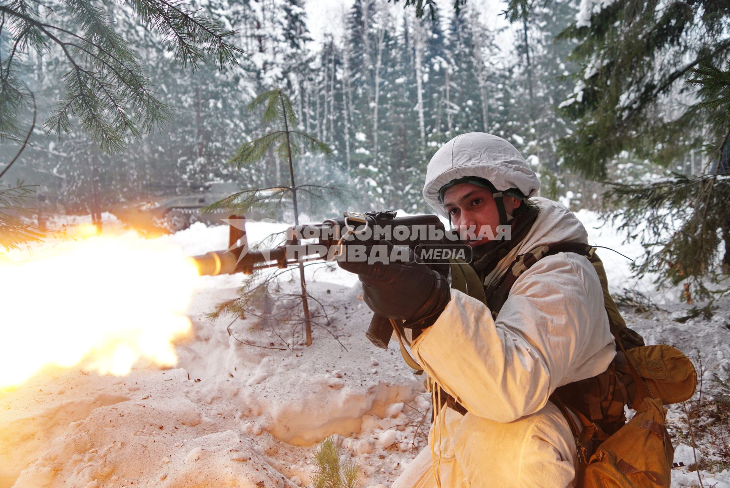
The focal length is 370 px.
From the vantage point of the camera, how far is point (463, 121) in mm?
13445

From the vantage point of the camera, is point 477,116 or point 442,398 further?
point 477,116

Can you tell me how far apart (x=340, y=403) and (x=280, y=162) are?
6992 mm

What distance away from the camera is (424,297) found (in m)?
1.16

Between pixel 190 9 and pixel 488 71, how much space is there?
13.8m

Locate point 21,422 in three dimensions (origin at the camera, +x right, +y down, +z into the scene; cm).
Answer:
(-229, 119, 246)

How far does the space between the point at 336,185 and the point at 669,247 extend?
3.72 m

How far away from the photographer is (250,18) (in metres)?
8.84

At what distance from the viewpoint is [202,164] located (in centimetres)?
962

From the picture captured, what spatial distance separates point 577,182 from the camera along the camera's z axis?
14711 mm

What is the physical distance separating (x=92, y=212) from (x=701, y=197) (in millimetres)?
10695

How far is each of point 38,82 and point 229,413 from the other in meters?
6.25

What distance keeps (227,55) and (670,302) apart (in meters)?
6.54

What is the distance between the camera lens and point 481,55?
46.4ft

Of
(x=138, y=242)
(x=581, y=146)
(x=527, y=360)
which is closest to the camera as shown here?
(x=527, y=360)

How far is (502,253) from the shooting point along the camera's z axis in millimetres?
1767

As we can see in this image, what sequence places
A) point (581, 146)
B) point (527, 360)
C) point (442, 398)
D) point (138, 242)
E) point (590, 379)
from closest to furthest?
point (527, 360) < point (590, 379) < point (442, 398) < point (581, 146) < point (138, 242)

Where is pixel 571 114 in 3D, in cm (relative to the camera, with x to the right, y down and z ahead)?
(287, -180, 511)

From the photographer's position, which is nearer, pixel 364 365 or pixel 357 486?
pixel 357 486

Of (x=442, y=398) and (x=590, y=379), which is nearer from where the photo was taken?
(x=590, y=379)

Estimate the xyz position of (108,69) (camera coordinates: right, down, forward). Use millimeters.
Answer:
(-2239, -1523, 3217)

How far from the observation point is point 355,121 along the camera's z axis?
13.7 metres

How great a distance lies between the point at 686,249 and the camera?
3.51m
